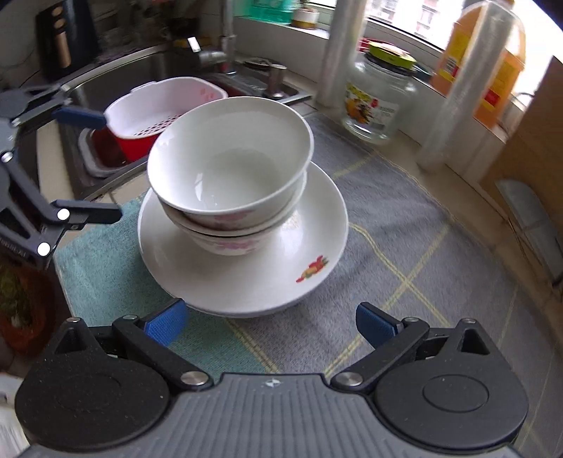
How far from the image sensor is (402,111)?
317 mm

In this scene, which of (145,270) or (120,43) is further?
(120,43)

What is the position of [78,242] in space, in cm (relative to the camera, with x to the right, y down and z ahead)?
(-21.3, 0.1, 23.1)

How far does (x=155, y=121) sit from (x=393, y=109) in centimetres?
44.5

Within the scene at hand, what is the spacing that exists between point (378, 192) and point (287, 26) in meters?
0.456

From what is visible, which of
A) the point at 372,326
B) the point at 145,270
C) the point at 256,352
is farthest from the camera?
the point at 145,270

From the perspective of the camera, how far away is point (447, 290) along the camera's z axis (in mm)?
242

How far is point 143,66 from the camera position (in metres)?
0.622

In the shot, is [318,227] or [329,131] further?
[329,131]

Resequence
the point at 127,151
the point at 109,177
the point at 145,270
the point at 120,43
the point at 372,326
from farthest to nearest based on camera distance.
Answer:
the point at 120,43 → the point at 127,151 → the point at 109,177 → the point at 145,270 → the point at 372,326

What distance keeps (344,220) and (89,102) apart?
0.826 m

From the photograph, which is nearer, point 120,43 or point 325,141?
point 325,141

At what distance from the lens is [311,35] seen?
0.413 metres

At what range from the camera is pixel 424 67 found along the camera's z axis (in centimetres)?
36.2

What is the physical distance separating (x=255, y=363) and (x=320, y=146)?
0.288 meters

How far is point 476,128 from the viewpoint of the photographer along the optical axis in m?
0.293

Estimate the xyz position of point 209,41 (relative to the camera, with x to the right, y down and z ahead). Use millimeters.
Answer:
(-191, -606, 608)

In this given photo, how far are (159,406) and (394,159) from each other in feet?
1.354

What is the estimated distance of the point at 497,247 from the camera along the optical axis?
0.283 m

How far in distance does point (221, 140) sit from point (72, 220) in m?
0.125

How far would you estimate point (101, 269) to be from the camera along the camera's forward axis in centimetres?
22.1

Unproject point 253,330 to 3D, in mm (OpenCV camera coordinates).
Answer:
(-15, 72, 206)

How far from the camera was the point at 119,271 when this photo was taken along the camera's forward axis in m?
0.223
